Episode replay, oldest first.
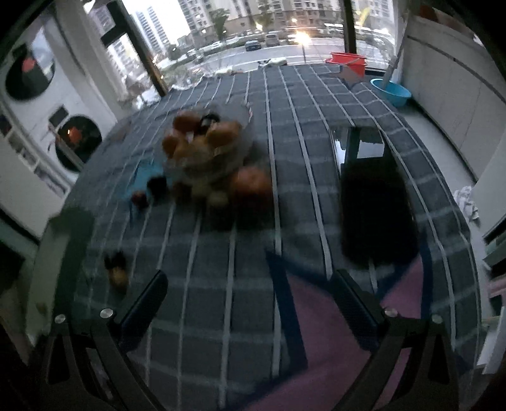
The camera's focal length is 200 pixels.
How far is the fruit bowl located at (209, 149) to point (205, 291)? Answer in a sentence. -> The fruit bowl located at (209, 149) and point (205, 291) are 5.1in apart.
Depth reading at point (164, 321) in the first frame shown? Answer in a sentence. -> In camera coordinates, point (164, 321) in the first frame shown has a depth of 5.7in.
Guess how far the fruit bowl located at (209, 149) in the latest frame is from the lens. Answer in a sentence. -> The distance from the camera to the fruit bowl located at (209, 149) in the latest frame is 6.9in.
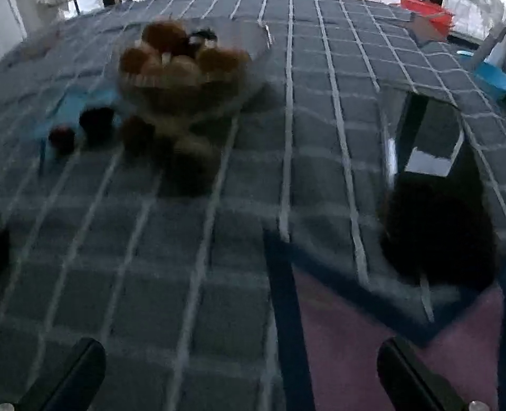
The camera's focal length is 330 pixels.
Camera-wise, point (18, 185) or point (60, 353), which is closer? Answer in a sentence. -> Checking point (18, 185) against point (60, 353), the one with less depth is point (60, 353).
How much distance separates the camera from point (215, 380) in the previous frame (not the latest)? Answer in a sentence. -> The range from the camera to point (215, 380) in the previous frame (not the latest) is 4.3in.
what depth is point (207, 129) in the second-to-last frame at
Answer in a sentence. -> Relative to the camera, point (207, 129) in the second-to-last frame sits at a depth of 8.3in.
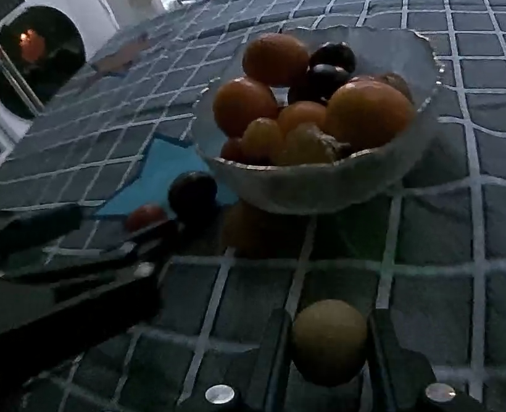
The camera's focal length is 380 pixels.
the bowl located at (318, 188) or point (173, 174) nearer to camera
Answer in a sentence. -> For the bowl located at (318, 188) versus point (173, 174), closer to the camera is the bowl located at (318, 188).
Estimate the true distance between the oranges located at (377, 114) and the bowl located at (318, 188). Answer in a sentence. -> Going straight from the oranges located at (377, 114) to the bowl located at (318, 188) covers 1.5in.
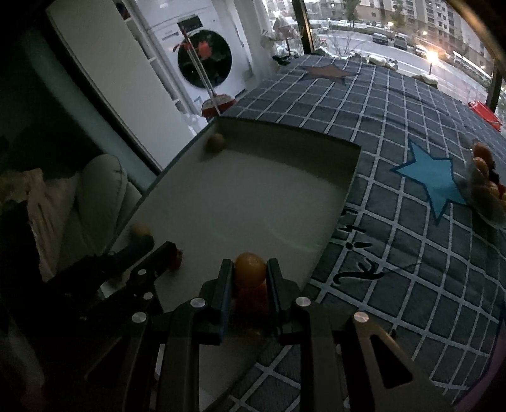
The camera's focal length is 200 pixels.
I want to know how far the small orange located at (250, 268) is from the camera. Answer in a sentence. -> Relative to the camera, the small orange located at (250, 268) sits at a depth of 4.2in.
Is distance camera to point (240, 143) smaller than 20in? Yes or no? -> yes
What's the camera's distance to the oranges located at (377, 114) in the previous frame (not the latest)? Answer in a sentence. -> Seen from the camera, the oranges located at (377, 114) in the previous frame (not the latest) lies at a depth of 5.5in.
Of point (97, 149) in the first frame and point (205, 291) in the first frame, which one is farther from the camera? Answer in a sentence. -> From the camera's viewpoint, the farther of point (205, 291) in the first frame and point (97, 149) in the first frame is point (97, 149) in the first frame.
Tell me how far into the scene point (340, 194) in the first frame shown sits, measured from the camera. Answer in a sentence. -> Point (340, 194) in the first frame shown lies at roughly 6.4in from the camera.
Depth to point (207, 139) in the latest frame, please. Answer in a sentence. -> The z-distance from the camera to point (207, 139) in the latest frame is 10.4in.
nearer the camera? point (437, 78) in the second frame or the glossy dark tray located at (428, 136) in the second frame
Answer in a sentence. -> Of the glossy dark tray located at (428, 136) in the second frame and point (437, 78) in the second frame, the one nearer the lens is the glossy dark tray located at (428, 136) in the second frame.
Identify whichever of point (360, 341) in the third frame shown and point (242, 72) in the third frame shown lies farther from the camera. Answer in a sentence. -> Looking at point (360, 341) in the third frame shown and point (242, 72) in the third frame shown, the one further back is point (242, 72) in the third frame shown.
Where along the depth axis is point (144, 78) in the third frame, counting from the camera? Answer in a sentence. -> Point (144, 78) in the third frame has a depth from the camera of 15.4in.
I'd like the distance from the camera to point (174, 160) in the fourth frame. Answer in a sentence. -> From where the picture was taken, point (174, 160) in the fourth frame is about 9.4in away.
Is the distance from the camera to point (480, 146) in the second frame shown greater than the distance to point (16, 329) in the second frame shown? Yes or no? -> yes
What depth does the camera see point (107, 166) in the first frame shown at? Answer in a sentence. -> Point (107, 166) in the first frame shown has a depth from the camera of 13.5in.
